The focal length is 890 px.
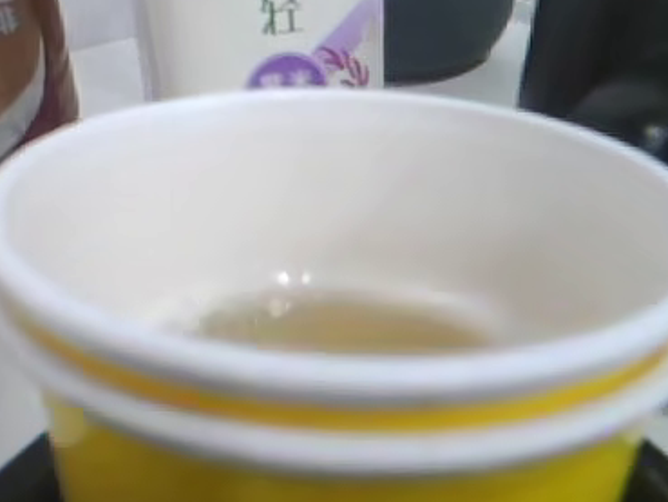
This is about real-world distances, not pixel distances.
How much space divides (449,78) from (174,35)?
0.154 m

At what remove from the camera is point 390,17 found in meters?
0.303

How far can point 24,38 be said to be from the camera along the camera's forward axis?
0.255 meters

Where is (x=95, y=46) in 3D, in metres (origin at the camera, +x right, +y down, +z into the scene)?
(-0.098, -0.084, 0.362)

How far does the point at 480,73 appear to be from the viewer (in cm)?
32.7

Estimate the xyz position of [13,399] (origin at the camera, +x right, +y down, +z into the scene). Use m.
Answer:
(-0.067, 0.031, 0.186)

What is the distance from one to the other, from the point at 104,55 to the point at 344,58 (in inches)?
7.05

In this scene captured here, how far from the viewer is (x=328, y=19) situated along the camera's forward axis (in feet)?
0.649

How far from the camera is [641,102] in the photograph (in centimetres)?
14.1

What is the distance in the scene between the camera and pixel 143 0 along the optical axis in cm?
19.6

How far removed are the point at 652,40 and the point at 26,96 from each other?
182mm

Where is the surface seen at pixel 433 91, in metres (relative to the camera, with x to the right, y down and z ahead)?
(0.036, -0.057, 0.318)

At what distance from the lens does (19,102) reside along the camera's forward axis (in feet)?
0.854

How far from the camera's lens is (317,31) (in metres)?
0.198

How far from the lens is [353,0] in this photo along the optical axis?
19.9 centimetres

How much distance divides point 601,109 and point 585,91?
0.029 metres
